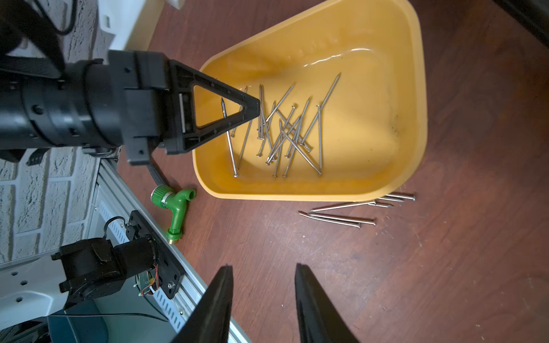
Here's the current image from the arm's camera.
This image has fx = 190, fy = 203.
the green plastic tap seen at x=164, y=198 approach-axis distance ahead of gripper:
23.1 centimeters
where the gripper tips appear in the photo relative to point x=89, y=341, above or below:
above
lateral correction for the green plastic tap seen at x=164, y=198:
left
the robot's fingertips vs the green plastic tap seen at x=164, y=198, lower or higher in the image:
lower
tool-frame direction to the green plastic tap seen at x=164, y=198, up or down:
down
